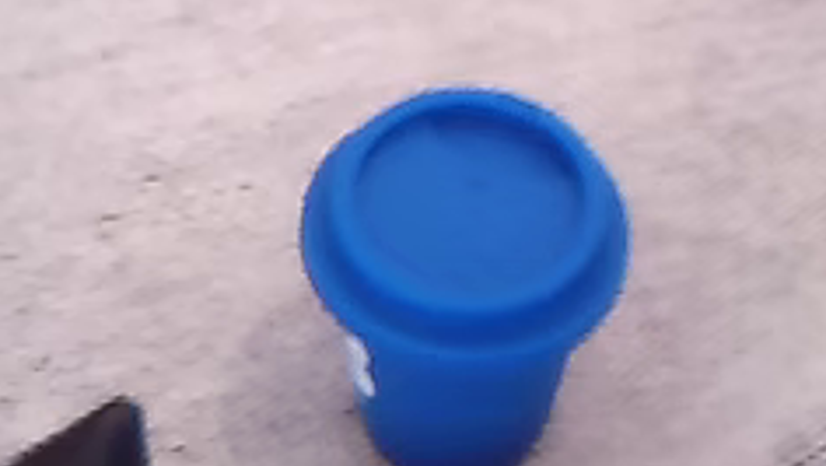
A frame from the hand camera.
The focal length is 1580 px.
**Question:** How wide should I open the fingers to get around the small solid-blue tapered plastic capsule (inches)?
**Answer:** 1.3

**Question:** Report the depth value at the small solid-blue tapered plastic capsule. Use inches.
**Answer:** 6.5

